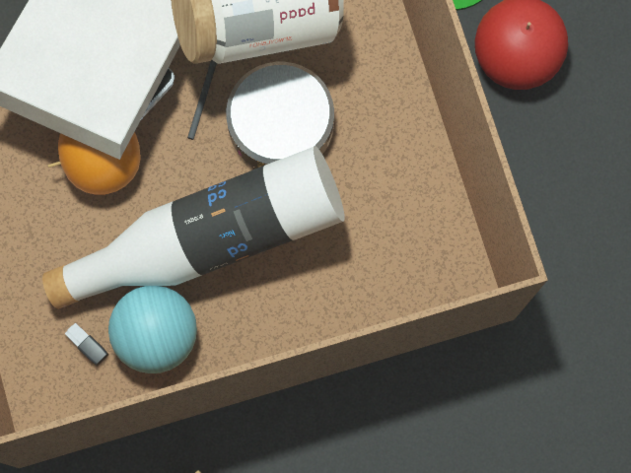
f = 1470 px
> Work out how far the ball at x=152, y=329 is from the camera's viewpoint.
Its depth is about 1079 millimeters.
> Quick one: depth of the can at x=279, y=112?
Around 1146 millimeters.
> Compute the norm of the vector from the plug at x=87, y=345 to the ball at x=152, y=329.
Close to 78 millimeters.
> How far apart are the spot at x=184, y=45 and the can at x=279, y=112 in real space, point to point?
About 99 millimeters, straight-line.
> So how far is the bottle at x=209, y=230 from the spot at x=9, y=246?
186 millimeters
